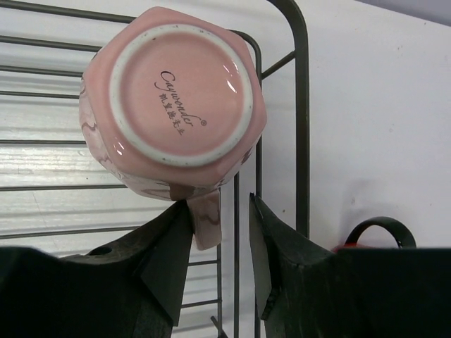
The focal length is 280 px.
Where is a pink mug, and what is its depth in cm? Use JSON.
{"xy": [173, 112], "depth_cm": 8.8}
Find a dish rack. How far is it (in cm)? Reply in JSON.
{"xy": [297, 21], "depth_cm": 13.0}
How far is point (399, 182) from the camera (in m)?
0.295
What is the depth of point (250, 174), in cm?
24.3
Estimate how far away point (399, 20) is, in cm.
29.7
